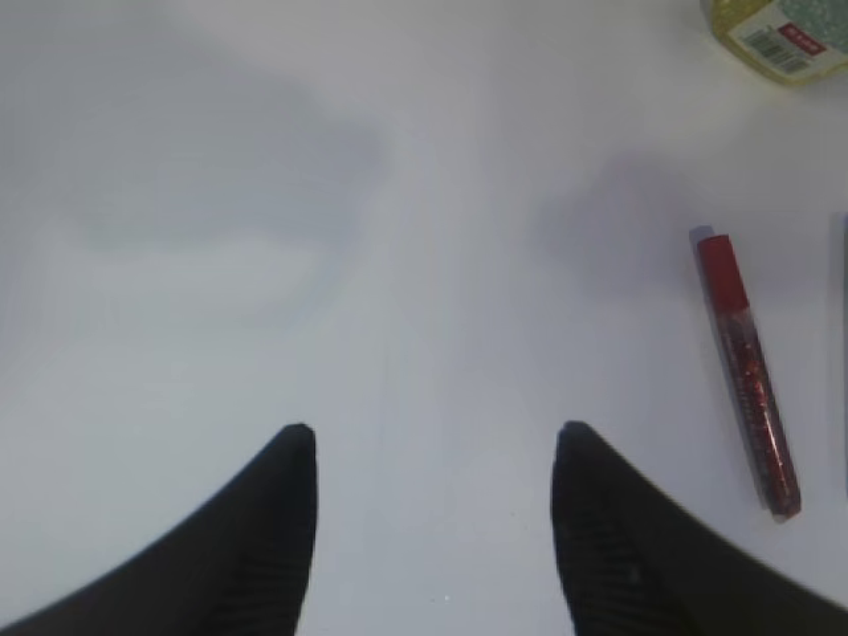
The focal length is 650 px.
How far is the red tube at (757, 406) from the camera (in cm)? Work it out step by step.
Real size ≈ 12.5 cm
Opposite edges: (710, 237), (788, 517)
Size in pixels = sqrt((788 - 710)^2 + (517 - 237)^2) = 291 px
Distance = focal length * real size / size in pixels = 650 * 12.5 / 291 = 27.9 cm
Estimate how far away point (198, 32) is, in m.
0.27
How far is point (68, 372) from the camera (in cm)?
26.5
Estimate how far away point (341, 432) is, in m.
0.28
